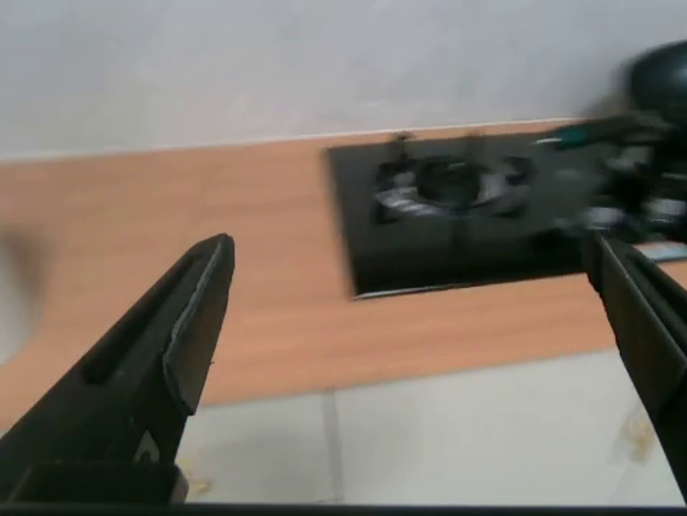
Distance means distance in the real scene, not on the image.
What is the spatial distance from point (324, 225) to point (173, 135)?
0.41 metres

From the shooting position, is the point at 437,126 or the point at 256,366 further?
the point at 437,126

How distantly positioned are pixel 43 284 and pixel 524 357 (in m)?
0.55

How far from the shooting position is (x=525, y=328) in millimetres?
484

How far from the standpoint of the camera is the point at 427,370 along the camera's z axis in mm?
458

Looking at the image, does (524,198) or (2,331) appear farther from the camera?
(524,198)

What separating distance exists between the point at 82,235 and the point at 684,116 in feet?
2.75

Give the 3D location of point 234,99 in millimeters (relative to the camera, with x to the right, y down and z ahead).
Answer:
(-198, -288, 865)

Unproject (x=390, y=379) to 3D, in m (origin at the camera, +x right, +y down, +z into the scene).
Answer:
(0.046, 0.118, 0.453)

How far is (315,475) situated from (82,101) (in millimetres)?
735

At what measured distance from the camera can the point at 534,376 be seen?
0.52 metres

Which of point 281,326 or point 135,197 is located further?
point 135,197

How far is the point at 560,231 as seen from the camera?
629 mm

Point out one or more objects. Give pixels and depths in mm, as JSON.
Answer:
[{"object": "black stove", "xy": [494, 214], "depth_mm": 667}]

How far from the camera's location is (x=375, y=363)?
0.45 m

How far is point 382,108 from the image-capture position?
900 millimetres

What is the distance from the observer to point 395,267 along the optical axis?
57.6 centimetres

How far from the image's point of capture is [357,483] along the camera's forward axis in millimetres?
599
